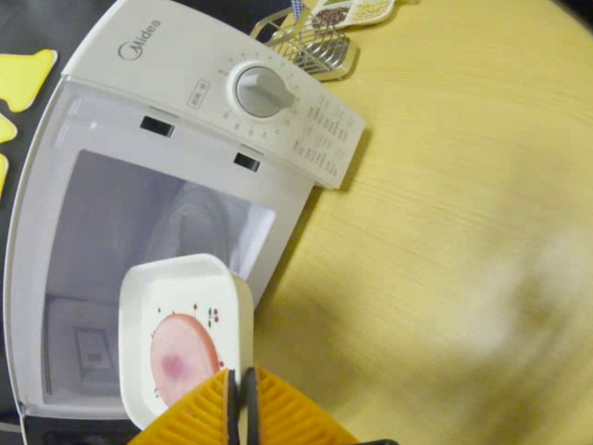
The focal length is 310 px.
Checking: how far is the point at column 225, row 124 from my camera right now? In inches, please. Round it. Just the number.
7
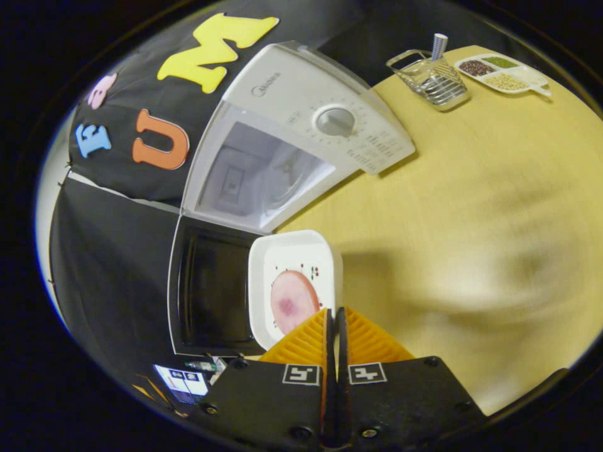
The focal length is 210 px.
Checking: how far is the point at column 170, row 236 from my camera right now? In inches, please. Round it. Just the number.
41
